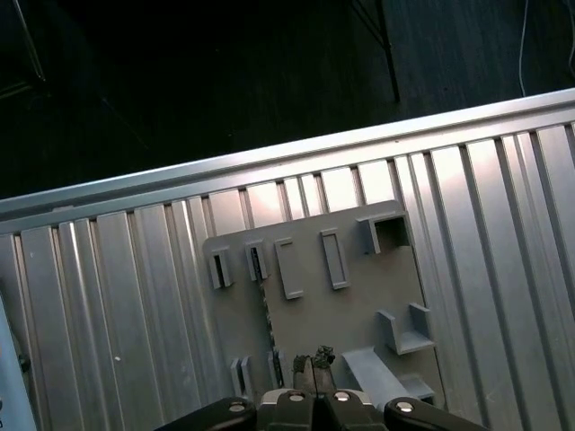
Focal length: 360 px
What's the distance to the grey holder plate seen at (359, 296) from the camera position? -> 0.361 m
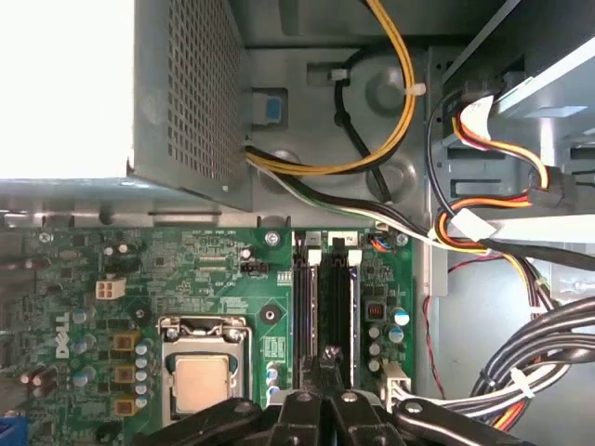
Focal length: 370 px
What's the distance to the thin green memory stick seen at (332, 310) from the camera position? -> 0.196 m
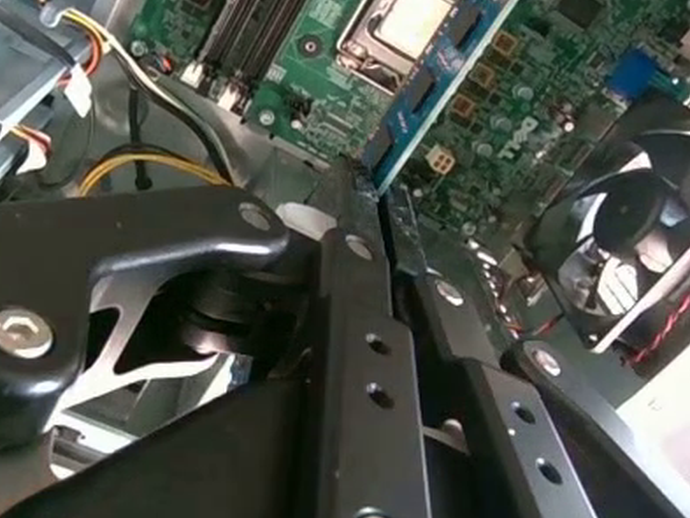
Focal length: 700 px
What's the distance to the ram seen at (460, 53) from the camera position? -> 0.156 m
